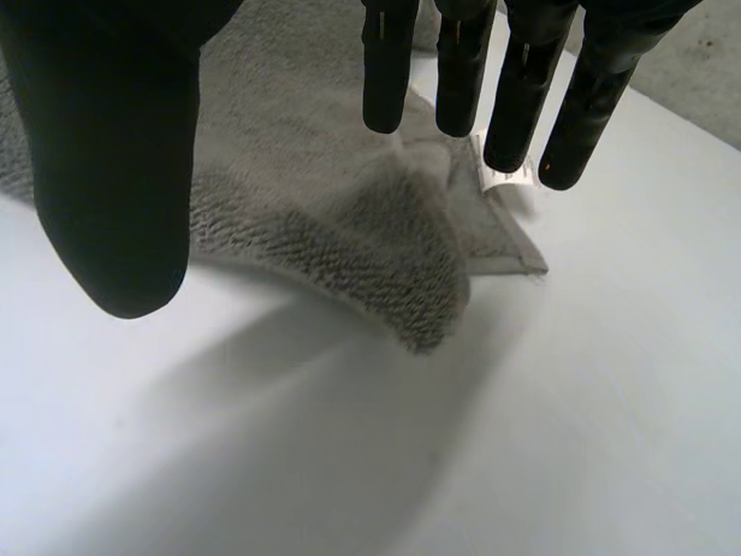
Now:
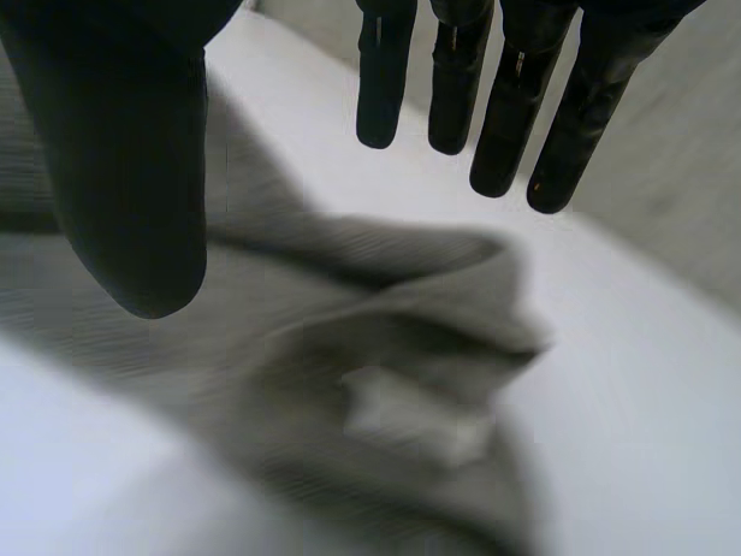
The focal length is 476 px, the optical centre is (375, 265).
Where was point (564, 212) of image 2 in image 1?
hidden
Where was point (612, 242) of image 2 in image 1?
[645, 100]
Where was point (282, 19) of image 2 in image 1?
out of view
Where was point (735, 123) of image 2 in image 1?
out of view
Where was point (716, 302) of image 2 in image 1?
out of view
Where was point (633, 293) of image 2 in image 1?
[664, 145]
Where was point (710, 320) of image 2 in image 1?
out of view
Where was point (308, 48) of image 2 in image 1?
out of view
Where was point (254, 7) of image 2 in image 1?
out of view
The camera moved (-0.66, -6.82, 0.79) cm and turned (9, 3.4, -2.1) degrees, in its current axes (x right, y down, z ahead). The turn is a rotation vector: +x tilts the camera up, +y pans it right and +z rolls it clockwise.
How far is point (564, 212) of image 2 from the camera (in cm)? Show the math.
Same point in image 1: hidden, so can't triangulate
Depth ~ 63.8 cm
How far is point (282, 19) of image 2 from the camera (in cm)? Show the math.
Same point in image 1: out of view, so can't triangulate
Depth ~ 87.2 cm
